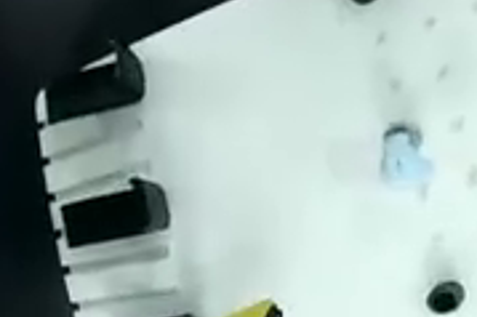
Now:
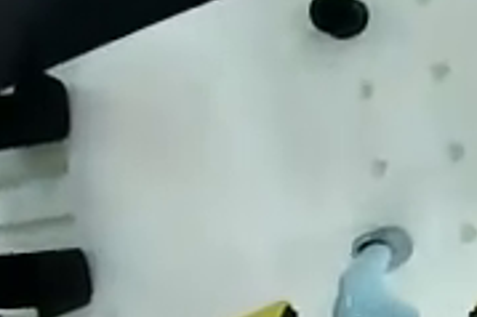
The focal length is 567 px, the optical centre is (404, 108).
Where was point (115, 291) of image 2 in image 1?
[190, 213]
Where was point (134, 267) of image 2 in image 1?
[206, 191]
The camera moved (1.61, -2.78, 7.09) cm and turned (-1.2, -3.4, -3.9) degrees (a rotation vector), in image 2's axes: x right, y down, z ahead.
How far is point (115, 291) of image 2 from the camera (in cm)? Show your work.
In image 1: (190, 213)
Lens distortion: too large to triangulate
Depth by eye ≈ 16.9 cm
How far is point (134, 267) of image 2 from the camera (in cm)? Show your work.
In image 1: (206, 191)
Lens distortion: too large to triangulate
Depth by eye ≈ 16.7 cm
